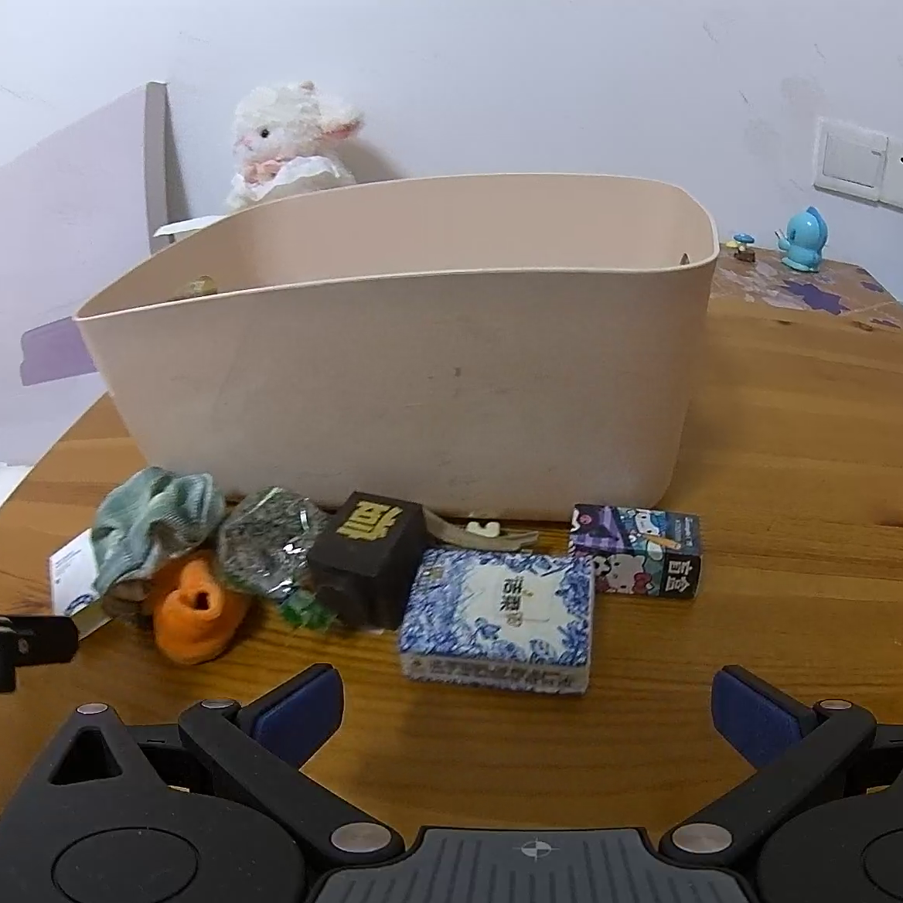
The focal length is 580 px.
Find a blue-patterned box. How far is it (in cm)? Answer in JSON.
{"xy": [496, 616], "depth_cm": 19.0}
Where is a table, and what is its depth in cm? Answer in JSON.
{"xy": [848, 535], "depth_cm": 24.2}
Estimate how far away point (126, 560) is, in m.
0.182
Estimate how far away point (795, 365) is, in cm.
36.2
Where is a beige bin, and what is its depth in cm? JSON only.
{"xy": [400, 379], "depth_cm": 18.9}
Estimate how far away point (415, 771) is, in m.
0.173
